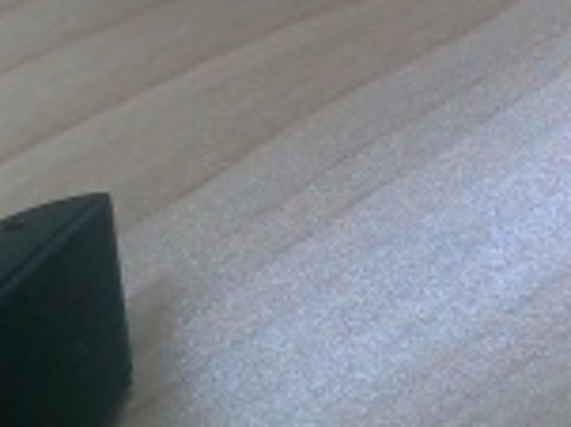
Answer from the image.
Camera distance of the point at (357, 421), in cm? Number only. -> 13.8
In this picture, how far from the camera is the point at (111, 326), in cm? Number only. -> 11.3
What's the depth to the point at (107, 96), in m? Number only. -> 0.168
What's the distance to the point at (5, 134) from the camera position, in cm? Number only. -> 16.8
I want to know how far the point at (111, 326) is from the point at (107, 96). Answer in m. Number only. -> 0.067
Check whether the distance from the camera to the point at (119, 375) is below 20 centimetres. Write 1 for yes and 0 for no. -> 1
